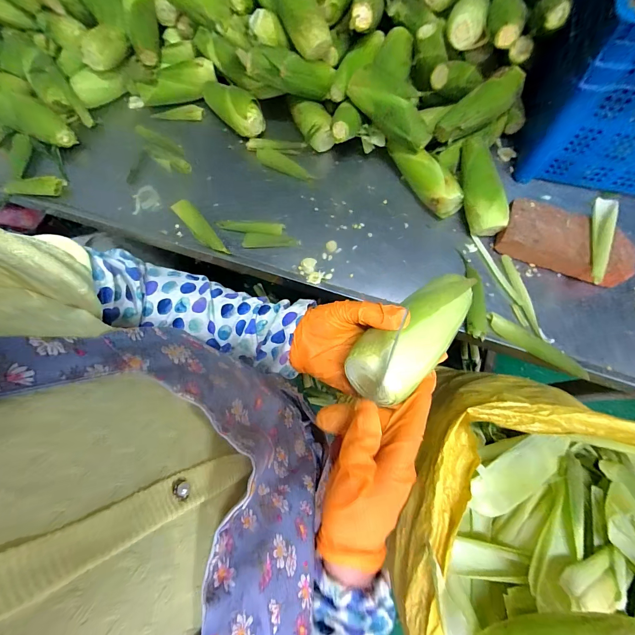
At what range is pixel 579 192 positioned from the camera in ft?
2.181

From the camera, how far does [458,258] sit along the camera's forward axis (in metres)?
0.634

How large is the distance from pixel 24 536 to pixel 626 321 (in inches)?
32.55

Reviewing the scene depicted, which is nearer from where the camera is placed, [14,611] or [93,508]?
[14,611]

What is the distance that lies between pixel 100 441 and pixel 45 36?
1140 mm

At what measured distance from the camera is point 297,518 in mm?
245

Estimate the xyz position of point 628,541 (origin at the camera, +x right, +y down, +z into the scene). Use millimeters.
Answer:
(383, 276, 380)

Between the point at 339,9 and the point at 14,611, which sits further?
the point at 339,9

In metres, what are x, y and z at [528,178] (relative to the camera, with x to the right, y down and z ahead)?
(0.467, -0.306, 0.681)

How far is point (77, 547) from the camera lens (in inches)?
5.51

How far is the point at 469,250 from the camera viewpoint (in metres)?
0.628

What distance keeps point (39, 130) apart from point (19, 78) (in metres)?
0.211

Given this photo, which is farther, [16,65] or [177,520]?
[16,65]

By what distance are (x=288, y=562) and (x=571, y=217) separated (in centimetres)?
71.8

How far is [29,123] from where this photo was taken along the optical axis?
0.706 m

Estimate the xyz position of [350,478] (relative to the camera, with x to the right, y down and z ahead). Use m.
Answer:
(0.025, 0.122, 0.235)

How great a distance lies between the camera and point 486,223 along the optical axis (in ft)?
1.982

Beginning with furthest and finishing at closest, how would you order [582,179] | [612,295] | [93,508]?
[582,179], [612,295], [93,508]

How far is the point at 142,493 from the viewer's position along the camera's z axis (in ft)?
0.562

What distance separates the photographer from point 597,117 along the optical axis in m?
0.536

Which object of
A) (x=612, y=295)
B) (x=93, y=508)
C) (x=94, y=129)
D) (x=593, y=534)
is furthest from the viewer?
(x=94, y=129)

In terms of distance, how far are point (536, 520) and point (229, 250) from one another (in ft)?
2.207

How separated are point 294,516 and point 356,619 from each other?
0.260 ft
